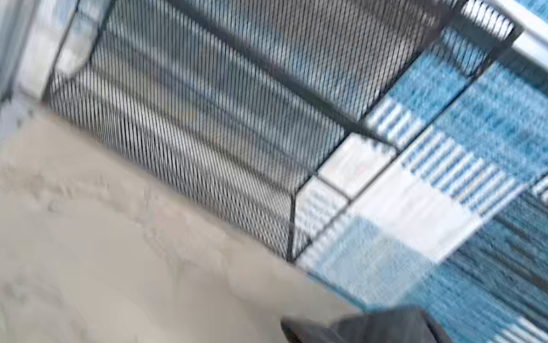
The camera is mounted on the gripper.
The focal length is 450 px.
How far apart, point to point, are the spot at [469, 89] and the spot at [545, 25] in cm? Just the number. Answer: 9.3
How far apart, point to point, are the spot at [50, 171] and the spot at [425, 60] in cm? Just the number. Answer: 45.3
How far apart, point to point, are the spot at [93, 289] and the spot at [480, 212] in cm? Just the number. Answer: 49.5
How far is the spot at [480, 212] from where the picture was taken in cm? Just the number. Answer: 64.6
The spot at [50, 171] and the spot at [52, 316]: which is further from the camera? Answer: spot at [50, 171]
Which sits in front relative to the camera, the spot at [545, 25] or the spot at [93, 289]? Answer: spot at [93, 289]
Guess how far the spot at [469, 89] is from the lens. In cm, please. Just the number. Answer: 56.5
